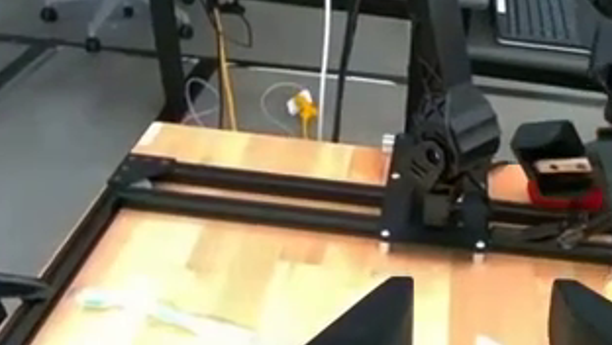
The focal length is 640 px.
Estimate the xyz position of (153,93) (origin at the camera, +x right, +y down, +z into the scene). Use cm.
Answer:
(-58.6, -31.3, 268.1)

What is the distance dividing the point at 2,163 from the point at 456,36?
6.730ft

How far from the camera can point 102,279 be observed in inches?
27.20

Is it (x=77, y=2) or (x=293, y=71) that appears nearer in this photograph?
(x=293, y=71)

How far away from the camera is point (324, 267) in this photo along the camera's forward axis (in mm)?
697

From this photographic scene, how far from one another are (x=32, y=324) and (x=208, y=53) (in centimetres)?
237.7

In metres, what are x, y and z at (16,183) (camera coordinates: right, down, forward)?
(-0.912, 0.039, 2.231)

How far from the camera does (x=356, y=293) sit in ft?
2.177

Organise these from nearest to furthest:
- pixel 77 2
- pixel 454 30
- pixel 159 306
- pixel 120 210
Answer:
pixel 454 30, pixel 159 306, pixel 120 210, pixel 77 2

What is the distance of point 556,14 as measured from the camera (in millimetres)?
1035

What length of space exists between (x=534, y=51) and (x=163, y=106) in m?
1.789

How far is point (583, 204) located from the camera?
712 millimetres

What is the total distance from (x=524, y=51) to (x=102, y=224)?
2.124ft

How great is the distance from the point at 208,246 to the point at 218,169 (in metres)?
0.118

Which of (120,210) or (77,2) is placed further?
(77,2)

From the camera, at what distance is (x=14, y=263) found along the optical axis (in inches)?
75.89

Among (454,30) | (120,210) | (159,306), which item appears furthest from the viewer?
(120,210)

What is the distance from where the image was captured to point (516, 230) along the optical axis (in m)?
0.703

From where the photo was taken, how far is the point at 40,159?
2331 mm

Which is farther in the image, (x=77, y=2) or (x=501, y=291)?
(x=77, y=2)

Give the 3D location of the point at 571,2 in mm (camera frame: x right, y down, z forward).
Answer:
(471, -303, 1073)

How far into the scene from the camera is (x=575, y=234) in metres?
0.667

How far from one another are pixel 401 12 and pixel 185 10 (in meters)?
2.362
